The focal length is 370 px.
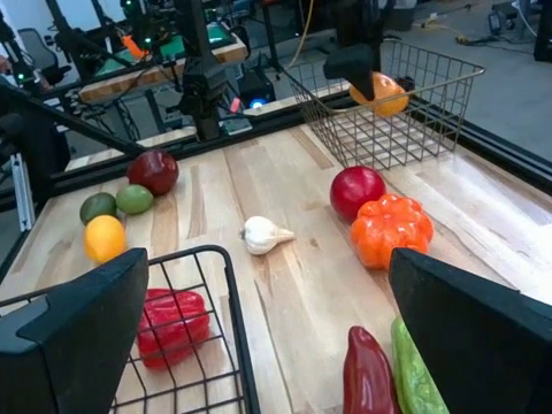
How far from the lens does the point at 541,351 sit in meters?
0.065

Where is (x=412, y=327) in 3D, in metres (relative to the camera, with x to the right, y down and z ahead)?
(0.035, 0.031, 0.101)

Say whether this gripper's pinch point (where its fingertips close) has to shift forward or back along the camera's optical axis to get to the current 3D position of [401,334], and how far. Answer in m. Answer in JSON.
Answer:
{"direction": "forward", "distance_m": 0.187}

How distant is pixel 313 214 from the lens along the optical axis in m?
0.513

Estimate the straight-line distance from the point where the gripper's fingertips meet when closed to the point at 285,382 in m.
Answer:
0.250

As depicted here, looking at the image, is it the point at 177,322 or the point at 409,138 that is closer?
the point at 177,322

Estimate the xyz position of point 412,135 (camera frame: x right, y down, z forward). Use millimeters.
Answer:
(228, -122, 650)

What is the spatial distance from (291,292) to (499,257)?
21.3 cm

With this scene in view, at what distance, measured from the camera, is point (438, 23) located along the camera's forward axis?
13.744 ft

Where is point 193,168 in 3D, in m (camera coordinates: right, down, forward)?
(-0.159, -0.074, 0.707)

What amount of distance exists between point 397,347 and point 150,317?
0.682ft

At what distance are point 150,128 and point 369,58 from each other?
234.5cm

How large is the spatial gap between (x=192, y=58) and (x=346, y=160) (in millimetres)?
337

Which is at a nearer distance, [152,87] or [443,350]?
[443,350]

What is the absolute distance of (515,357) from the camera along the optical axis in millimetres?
70

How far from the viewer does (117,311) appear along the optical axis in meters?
0.082

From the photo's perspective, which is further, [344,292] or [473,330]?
[344,292]

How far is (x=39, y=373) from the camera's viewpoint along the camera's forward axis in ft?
0.181

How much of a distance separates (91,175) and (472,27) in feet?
14.038

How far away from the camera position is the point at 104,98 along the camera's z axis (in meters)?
1.597

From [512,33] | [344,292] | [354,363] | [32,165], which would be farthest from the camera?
[512,33]

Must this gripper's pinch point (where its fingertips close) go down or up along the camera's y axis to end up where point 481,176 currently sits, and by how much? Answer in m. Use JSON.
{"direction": "up", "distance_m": 0.058}

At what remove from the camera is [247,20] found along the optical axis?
13.066ft

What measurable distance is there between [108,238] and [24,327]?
0.464 meters

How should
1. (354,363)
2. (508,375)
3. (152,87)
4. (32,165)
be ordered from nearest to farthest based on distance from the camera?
(508,375)
(354,363)
(32,165)
(152,87)

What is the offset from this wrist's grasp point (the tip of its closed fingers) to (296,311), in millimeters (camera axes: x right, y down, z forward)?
(19, 88, 274)

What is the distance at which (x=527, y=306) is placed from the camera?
74 mm
